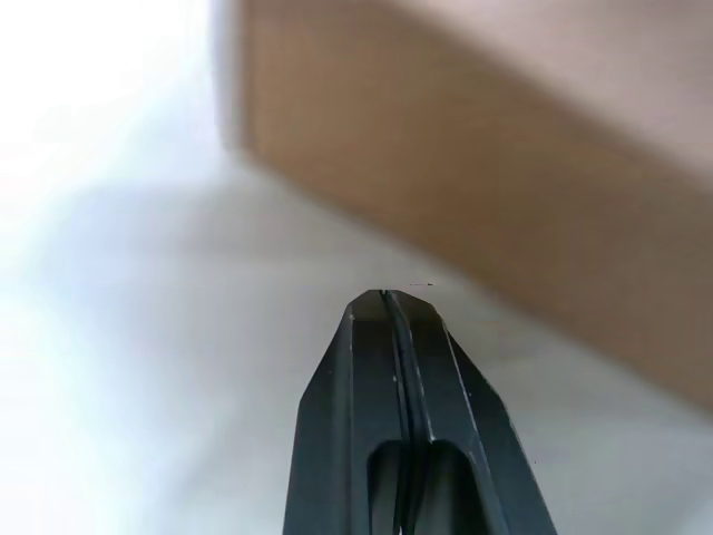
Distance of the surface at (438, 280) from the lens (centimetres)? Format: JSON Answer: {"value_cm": 9.7}
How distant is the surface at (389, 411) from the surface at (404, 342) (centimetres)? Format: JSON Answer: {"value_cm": 1.3}
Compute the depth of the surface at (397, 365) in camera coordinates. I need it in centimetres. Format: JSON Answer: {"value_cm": 6.6}
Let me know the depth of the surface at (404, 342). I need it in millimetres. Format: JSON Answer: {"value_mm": 70}
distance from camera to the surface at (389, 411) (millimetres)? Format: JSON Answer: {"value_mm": 59}
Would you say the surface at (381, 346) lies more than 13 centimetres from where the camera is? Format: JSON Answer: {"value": false}
